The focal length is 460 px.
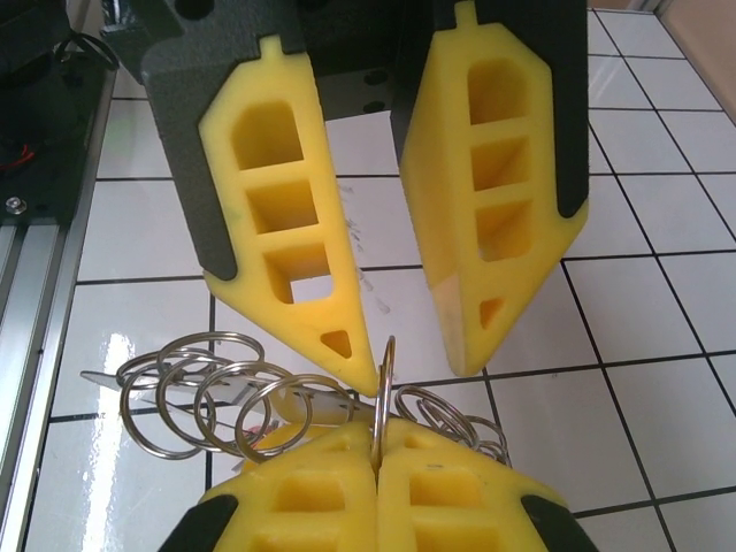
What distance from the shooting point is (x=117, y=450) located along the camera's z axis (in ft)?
0.935

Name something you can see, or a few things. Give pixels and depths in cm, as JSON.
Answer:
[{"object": "white tiles", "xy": [127, 334], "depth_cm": 32.1}]

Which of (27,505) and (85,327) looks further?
(85,327)

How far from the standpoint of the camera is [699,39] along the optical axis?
63.3cm

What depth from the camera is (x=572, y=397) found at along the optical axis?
1.133 feet

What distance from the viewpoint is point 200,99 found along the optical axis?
73 mm

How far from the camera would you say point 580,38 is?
0.253 ft

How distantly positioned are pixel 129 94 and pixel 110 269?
195 mm

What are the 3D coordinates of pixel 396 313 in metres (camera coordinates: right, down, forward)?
(0.022, 0.026, 0.359)

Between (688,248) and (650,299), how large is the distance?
0.279ft

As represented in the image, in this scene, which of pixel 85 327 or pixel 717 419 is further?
pixel 717 419

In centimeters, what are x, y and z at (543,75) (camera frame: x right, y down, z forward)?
(3.0, -3.5, 7.8)

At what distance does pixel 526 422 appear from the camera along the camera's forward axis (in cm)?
33.1

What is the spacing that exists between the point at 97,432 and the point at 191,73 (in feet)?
0.954

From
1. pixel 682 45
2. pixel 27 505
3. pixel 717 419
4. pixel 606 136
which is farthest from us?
pixel 682 45

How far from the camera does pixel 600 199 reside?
453 millimetres

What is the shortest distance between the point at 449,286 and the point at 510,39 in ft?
0.150

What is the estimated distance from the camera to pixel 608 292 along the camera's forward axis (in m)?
0.399
